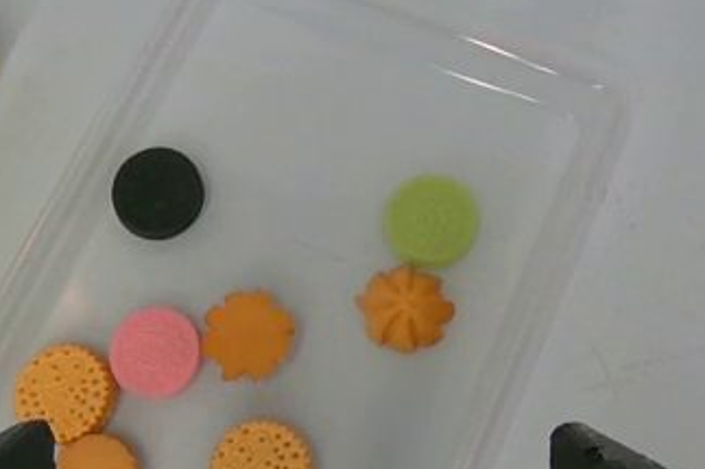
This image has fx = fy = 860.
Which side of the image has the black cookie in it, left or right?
left
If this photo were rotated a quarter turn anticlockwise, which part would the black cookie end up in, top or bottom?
bottom
